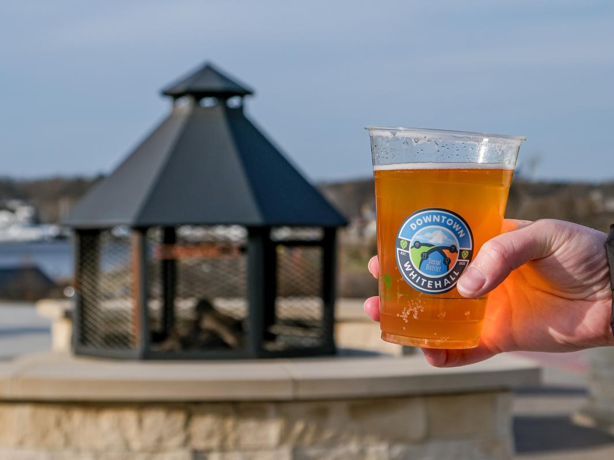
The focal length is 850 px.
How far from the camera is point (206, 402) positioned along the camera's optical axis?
4.25 metres

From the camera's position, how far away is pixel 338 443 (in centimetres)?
434

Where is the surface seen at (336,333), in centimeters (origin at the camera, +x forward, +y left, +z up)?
(747, -26, -91)

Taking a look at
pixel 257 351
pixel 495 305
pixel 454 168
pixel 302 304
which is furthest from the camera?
pixel 302 304

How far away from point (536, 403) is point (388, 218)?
7.27m

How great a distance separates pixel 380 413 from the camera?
4409 millimetres

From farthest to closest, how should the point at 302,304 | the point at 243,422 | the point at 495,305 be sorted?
the point at 302,304 → the point at 243,422 → the point at 495,305

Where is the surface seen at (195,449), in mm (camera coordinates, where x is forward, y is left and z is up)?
(4228, 555, -1091)

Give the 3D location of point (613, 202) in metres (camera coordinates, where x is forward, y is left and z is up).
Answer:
(14.02, -5.06, 0.46)

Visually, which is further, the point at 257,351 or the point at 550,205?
the point at 550,205

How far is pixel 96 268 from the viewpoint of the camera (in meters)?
5.70

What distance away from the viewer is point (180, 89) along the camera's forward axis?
571cm

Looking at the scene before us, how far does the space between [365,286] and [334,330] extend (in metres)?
9.12

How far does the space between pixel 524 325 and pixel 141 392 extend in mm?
2763

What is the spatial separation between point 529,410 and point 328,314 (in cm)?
334

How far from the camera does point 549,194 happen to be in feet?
48.1

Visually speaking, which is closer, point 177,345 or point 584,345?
point 584,345

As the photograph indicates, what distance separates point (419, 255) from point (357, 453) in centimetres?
316

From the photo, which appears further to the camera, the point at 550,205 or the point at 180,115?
the point at 550,205

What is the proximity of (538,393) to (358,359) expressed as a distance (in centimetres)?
430

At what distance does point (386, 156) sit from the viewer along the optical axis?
153 cm

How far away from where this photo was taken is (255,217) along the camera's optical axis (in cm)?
493

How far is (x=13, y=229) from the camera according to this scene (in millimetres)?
27366
